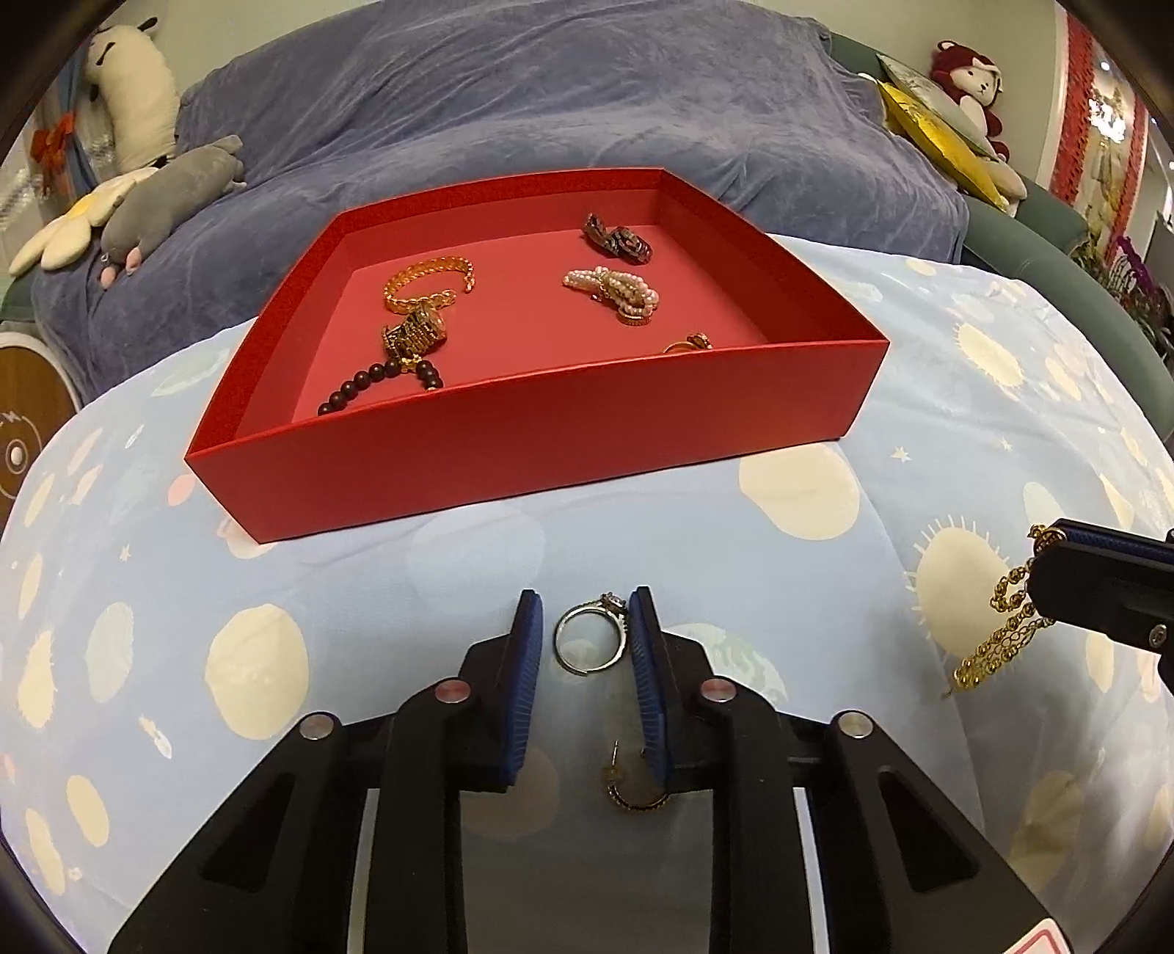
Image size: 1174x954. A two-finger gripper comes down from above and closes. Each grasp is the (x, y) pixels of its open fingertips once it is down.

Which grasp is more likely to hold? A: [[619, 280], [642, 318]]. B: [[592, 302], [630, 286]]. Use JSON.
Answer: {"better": "B", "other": "slips"}

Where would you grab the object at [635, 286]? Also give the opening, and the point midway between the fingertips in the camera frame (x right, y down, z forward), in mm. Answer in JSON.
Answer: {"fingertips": [[578, 306], [634, 273]], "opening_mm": 52, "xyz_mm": [10, -111, 229]}

